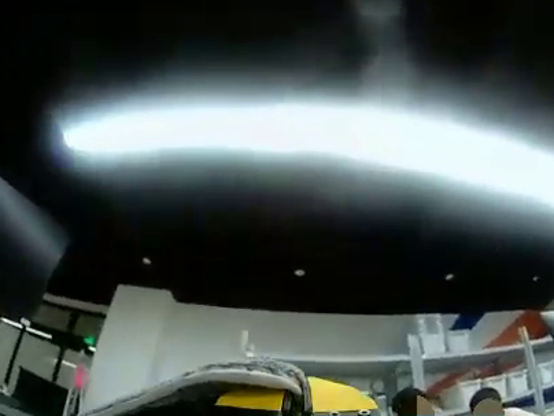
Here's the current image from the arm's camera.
The z-distance from the camera to the long ceiling light near (354, 137) is 1.65 metres.
From the camera's viewpoint, the farther of point (417, 394) and point (183, 61) is point (183, 61).
Looking through the camera, point (339, 338) is about 2.87 metres away.
Point (218, 319) is more remote from the camera than point (425, 231) by 0.68 metres.
